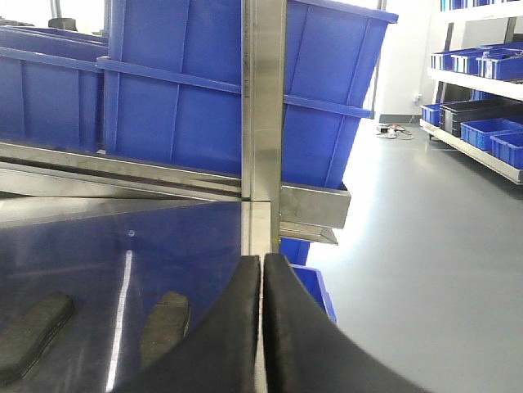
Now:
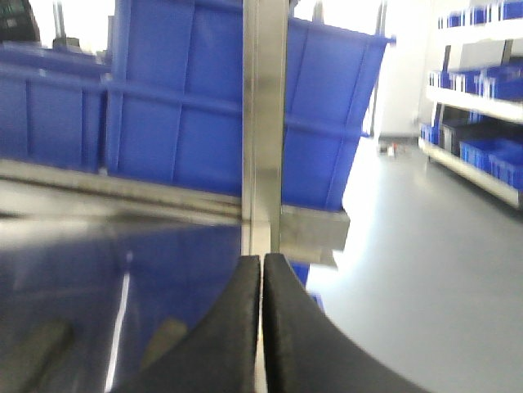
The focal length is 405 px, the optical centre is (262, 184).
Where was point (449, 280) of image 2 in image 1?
[449, 259]
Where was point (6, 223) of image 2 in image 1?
[6, 204]
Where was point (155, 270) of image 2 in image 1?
[156, 247]
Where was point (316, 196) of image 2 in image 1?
[316, 175]
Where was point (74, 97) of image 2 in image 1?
[70, 77]
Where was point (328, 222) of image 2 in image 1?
[329, 198]
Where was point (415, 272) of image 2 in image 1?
[415, 252]
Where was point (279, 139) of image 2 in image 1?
[278, 117]
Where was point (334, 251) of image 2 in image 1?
[334, 228]
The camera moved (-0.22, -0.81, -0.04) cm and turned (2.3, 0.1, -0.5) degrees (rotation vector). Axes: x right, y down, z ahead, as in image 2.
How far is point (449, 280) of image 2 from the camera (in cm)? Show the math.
In image 1: (449, 259)
Lens distortion: small
Corrected for the turn = (449, 259) rotated by (-2.3, -0.1, 0.5) degrees = (449, 278)
Shift in y = 278 − 280 = -2 px, too small to triangulate
Depth by eye ≈ 217.4 cm
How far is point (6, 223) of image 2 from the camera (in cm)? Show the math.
In image 1: (6, 204)
Lens distortion: small
Corrected for the turn = (6, 204) rotated by (-2.3, -0.1, 0.5) degrees = (4, 218)
Shift in y = 218 − 223 = -5 px, too small to triangulate
Depth by eye ≈ 63.1 cm
